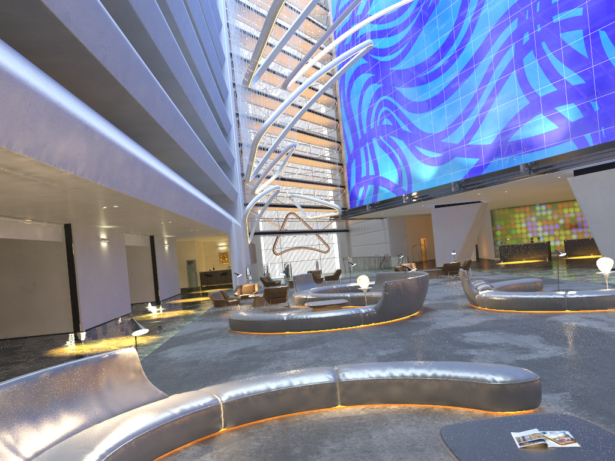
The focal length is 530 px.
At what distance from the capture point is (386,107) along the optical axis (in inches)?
1430

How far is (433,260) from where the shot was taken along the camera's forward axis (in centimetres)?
4920

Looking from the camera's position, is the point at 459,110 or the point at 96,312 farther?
the point at 459,110

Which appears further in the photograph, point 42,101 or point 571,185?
point 571,185

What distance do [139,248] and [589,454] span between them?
26.4m

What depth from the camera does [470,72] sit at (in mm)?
27823

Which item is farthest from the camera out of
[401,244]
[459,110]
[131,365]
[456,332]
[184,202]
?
[401,244]

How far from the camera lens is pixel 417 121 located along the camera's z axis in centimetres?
3287

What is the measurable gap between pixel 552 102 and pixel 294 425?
21.9m

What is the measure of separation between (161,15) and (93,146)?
28.5 ft

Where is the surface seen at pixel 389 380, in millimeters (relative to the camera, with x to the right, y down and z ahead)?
(924, 1484, 6000)

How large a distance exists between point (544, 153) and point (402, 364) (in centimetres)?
2050

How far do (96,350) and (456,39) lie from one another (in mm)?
24788

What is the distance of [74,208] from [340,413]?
389 inches

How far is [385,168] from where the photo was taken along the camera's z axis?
3719 centimetres

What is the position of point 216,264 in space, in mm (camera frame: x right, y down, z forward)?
(-7600, 1315, 44461)

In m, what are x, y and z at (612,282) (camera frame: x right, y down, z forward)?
(9.64, 1.07, 16.83)

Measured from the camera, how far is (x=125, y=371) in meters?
5.63

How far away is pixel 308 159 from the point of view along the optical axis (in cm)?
5588

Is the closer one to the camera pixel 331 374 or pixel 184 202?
pixel 331 374

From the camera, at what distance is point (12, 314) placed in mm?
16684

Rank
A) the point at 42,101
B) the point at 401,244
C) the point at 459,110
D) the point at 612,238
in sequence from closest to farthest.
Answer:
1. the point at 42,101
2. the point at 612,238
3. the point at 459,110
4. the point at 401,244

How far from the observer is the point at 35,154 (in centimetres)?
727
